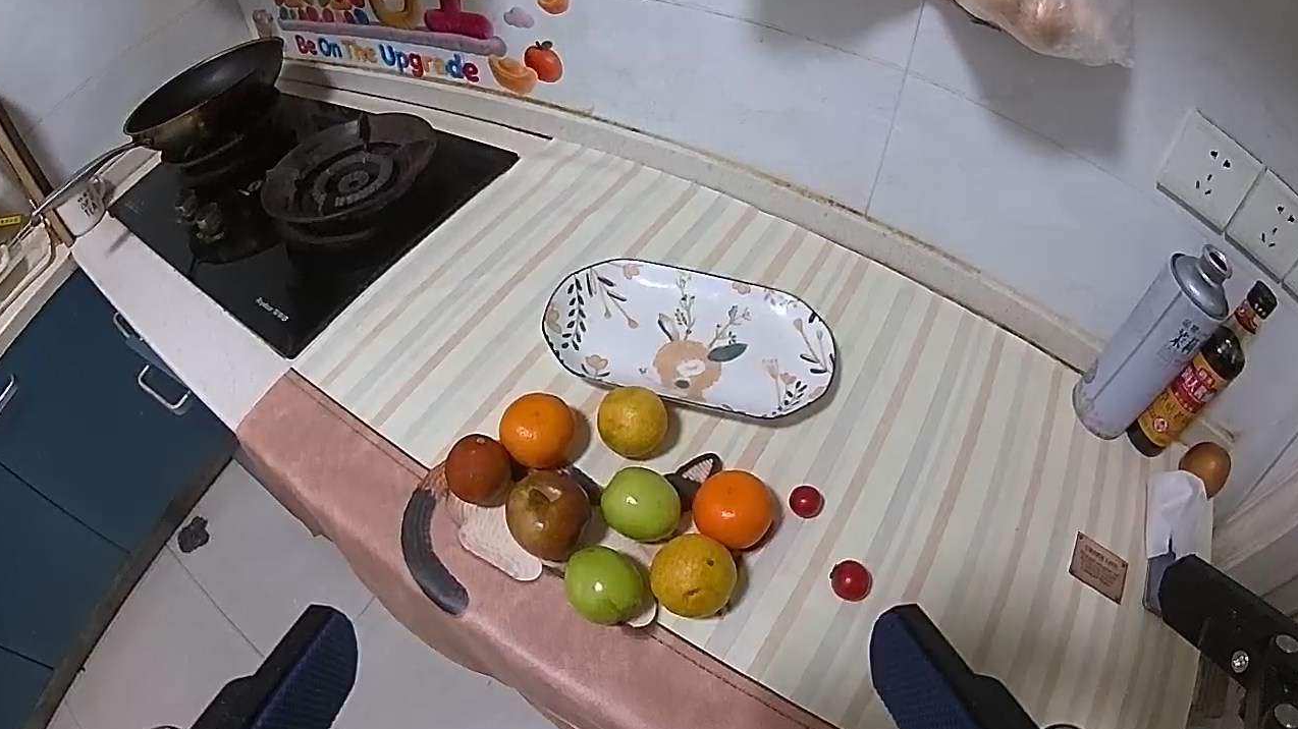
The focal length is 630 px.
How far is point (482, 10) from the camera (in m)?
0.690
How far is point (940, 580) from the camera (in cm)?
47.0
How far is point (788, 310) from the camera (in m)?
0.598
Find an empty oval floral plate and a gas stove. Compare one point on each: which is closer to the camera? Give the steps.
Empty oval floral plate: pixel (690, 338), depth ~ 59.9 cm
Gas stove: pixel (323, 199), depth ~ 72.5 cm
Depths: 59.9 < 72.5
Answer: empty oval floral plate
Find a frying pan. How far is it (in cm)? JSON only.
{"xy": [206, 102], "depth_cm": 70.7}
